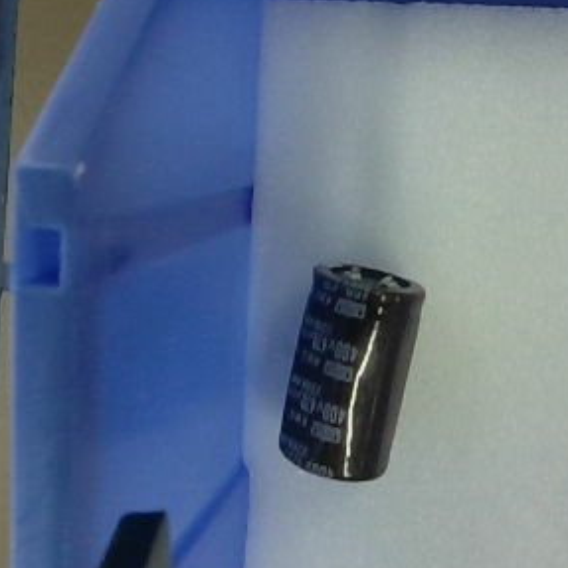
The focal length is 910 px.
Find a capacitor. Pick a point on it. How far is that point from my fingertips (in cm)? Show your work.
Where the fingertips would meet: at (384, 546), depth ≈ 16.0 cm
Capacitor: at (357, 337), depth ≈ 23.2 cm
Forward = object depth - fingertip depth = 23.2 - 16.0 = 7.2 cm
Right of the fingertips ≈ -0.2 cm
Down from the fingertips ≈ -2.6 cm
Total distance = √(forward² + right² + down²) = √(7.2² + (-0.2)² + (-2.6)²) = 7.7 cm
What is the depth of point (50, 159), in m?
0.158
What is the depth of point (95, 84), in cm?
17.0
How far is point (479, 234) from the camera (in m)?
0.257
